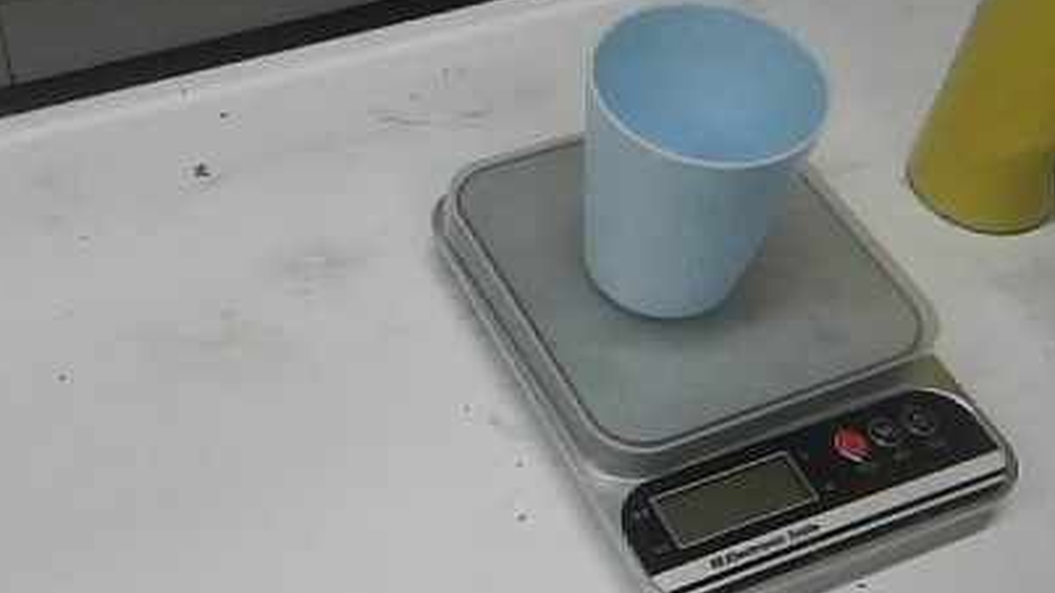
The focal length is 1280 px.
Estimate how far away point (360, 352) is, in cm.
48.3
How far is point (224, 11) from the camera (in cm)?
55.8
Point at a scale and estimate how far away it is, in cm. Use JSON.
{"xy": [767, 449], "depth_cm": 44.1}
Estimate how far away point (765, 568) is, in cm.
41.6
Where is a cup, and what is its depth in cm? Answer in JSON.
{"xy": [709, 98], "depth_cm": 43.3}
